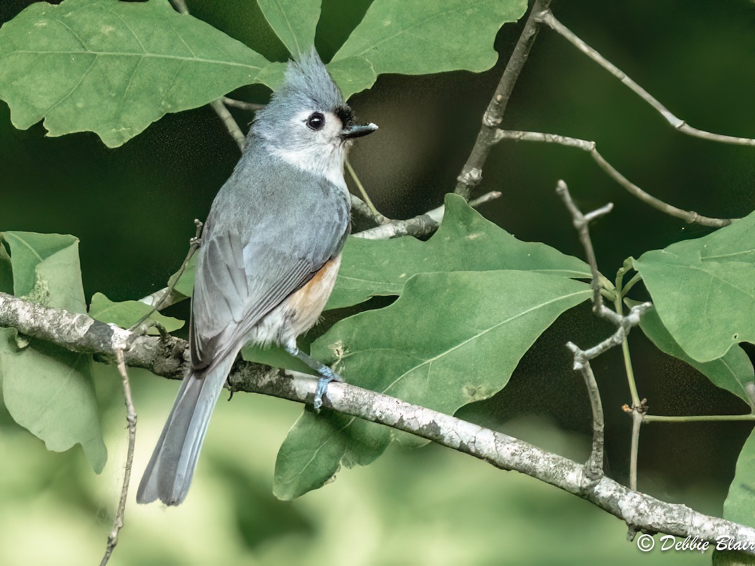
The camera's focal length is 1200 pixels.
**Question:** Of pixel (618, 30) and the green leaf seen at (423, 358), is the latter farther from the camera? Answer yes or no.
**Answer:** No.

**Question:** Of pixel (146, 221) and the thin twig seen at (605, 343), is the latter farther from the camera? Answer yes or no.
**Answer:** No.

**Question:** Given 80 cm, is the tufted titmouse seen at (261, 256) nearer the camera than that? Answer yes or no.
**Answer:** Yes.

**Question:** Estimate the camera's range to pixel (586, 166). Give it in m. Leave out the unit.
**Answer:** 0.415

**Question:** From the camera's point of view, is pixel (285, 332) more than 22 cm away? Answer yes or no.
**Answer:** Yes.

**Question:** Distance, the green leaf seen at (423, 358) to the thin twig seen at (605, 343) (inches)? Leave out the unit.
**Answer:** 2.8

